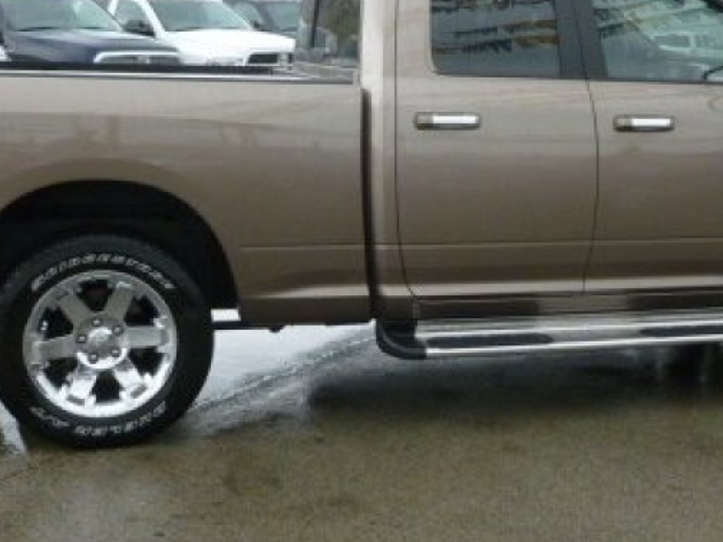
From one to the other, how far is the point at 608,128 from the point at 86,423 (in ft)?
7.85

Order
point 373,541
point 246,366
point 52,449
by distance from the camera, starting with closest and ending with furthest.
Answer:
point 373,541, point 52,449, point 246,366

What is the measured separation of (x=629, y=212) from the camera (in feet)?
17.4

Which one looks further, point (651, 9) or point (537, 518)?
point (651, 9)

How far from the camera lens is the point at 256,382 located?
608cm

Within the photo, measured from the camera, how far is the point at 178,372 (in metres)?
5.10

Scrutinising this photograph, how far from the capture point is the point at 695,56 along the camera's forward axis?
5446 mm

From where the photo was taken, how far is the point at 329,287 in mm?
5197

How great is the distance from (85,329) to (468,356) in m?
1.51

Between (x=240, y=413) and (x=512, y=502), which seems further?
(x=240, y=413)

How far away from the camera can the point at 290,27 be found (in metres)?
20.2

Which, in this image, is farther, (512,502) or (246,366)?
(246,366)

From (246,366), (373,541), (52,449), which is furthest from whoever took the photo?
(246,366)

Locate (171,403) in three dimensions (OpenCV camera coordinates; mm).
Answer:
(-746, 519, 5125)

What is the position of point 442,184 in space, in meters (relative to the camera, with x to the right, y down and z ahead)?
(0.32, -0.35, 5.10)

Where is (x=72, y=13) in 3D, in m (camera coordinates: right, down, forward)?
(-3.51, -3.13, 15.57)

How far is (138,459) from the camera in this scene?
16.5ft

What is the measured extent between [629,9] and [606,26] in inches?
5.7

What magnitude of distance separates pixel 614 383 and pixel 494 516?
179 centimetres

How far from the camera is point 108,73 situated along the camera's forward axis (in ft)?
16.2

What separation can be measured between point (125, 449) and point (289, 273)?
0.94 metres

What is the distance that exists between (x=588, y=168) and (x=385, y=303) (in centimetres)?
100

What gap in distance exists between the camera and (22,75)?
4827 millimetres
